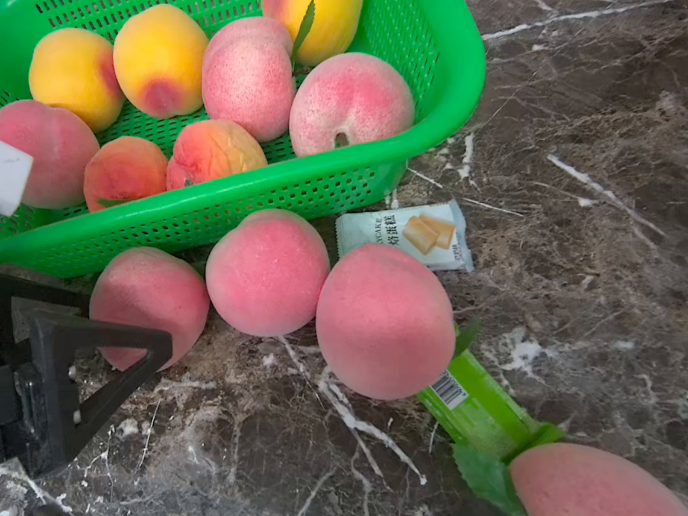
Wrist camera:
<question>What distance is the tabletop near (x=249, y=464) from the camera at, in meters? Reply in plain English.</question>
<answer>Looking through the camera, the tabletop near (x=249, y=464) is about 0.246 m away.</answer>
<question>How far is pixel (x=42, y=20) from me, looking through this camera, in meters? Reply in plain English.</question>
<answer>The range from the camera to pixel (x=42, y=20) is 0.333 m.</answer>
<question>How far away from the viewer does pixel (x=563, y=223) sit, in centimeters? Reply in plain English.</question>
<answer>The depth of pixel (x=563, y=223) is 31.4 cm.</answer>
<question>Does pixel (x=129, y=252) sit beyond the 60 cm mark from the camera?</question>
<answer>no</answer>
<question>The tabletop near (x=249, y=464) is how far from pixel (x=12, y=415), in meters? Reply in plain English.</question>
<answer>The 3D distance between pixel (x=12, y=415) and the tabletop near (x=249, y=464) comes to 0.141 m.</answer>
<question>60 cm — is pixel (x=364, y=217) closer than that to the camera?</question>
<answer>yes</answer>
